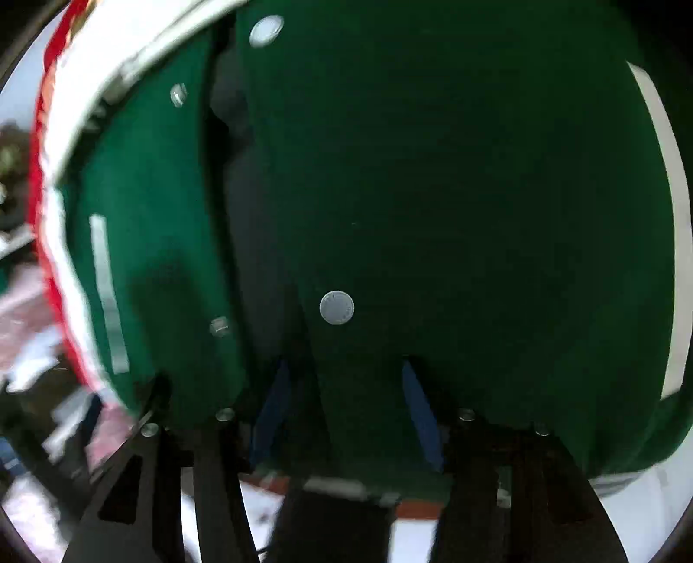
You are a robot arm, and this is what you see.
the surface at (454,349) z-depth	9.8cm.
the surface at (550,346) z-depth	9.1cm.
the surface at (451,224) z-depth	9.4cm.
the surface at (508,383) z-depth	9.6cm.
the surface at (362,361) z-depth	10.5cm.
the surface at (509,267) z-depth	9.2cm.
